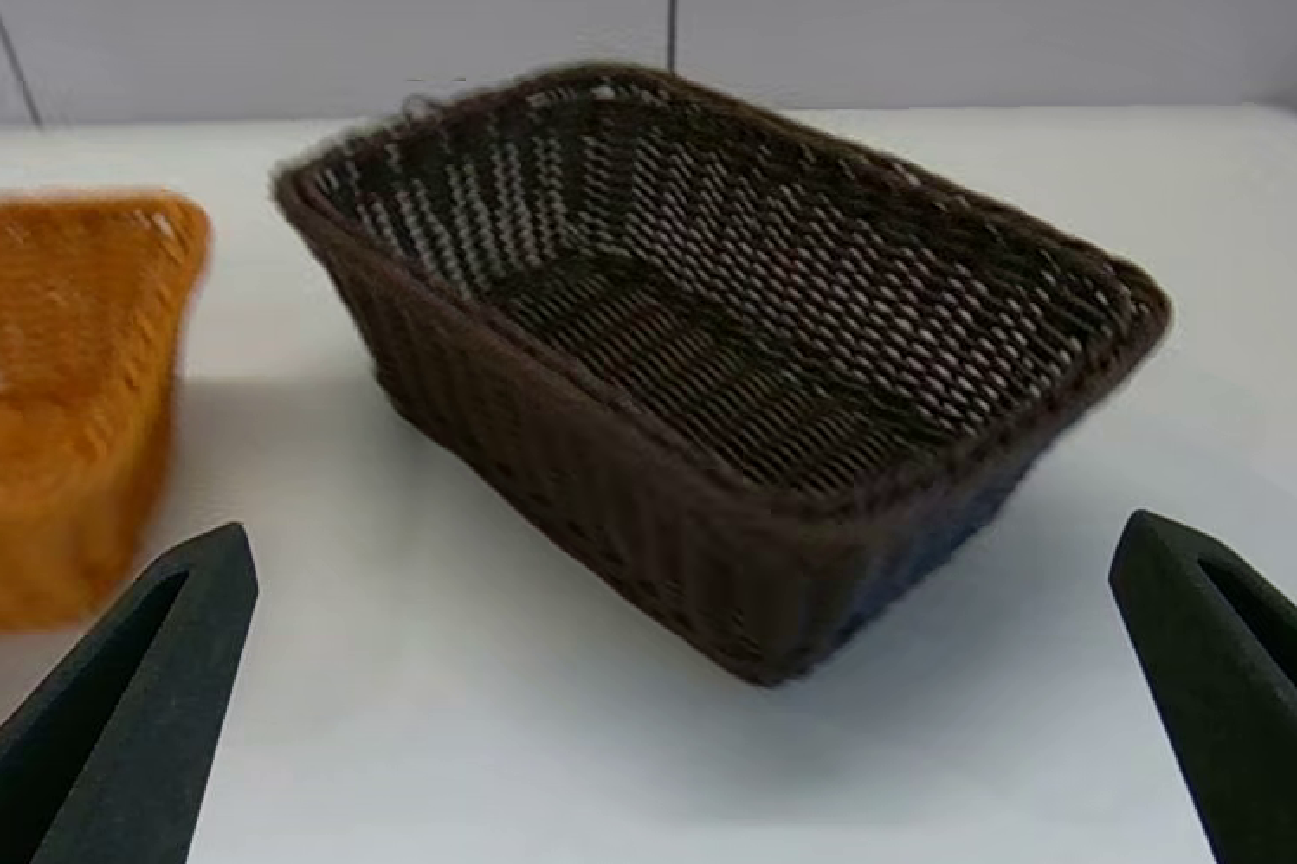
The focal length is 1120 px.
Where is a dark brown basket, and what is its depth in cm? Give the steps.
Pixel: (724, 350)
Opposite edges: (519, 512), (818, 130)
Span in pixels = √((818 − 519)² + (512 − 130)²) = 485 px
Real span ≈ 18.1 cm
Distance = focal length × real span ÷ span in pixels = 1120 × 18.1 ÷ 485 = 41.8 cm
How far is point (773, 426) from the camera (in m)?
0.426
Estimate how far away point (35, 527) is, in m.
0.329
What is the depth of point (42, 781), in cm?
9.0
